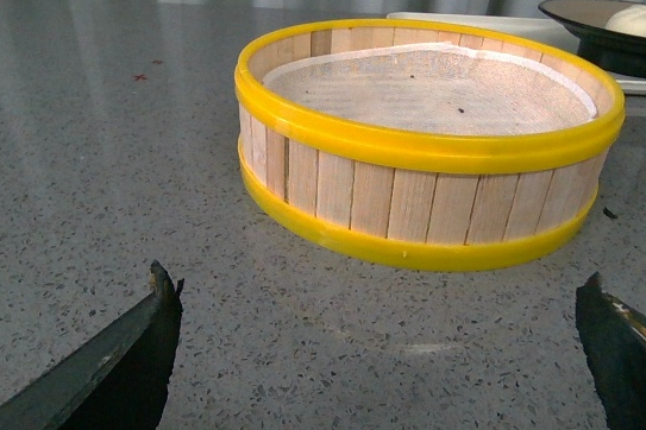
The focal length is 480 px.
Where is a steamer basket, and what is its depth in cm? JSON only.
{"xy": [386, 195], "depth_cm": 20.7}
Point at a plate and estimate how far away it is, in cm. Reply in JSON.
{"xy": [632, 55], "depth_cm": 45.1}
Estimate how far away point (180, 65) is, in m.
0.46
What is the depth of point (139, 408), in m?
0.08
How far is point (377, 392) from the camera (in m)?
0.17
